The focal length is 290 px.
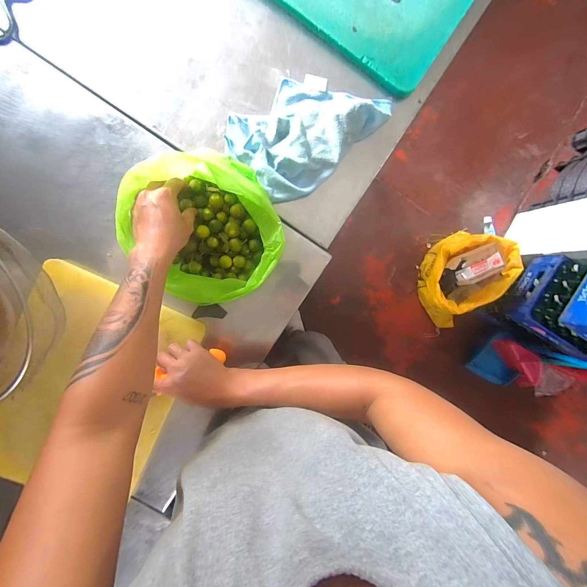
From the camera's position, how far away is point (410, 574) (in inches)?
6.59

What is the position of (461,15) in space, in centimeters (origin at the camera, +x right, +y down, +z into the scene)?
(30.2, -49.9, 51.8)

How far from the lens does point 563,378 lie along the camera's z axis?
139.6cm

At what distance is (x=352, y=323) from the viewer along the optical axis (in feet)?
4.43

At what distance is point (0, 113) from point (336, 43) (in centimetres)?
59.0

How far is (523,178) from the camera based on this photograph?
138.6cm

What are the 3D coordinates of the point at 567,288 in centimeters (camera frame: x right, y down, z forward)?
(98.8, -1.7, 104.1)

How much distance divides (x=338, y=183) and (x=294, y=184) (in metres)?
0.09

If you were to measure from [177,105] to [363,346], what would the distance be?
114.6 centimetres

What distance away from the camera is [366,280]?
4.433 feet

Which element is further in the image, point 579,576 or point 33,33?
point 33,33

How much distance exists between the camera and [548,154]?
1.36 m

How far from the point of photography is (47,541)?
20.7 centimetres

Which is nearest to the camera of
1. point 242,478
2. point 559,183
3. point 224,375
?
point 242,478

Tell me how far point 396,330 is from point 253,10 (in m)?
1.24

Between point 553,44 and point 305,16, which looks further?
point 553,44

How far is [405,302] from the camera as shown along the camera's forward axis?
55.03 inches

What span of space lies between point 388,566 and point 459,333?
1.43 m

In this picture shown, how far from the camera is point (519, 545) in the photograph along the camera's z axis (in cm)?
17.4

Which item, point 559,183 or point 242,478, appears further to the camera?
point 559,183

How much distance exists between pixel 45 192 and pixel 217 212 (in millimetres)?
311

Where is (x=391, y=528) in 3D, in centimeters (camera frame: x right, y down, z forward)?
(6.5, 15.5, 19.0)

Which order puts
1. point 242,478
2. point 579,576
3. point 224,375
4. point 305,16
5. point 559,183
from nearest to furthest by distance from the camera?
point 579,576
point 242,478
point 224,375
point 305,16
point 559,183
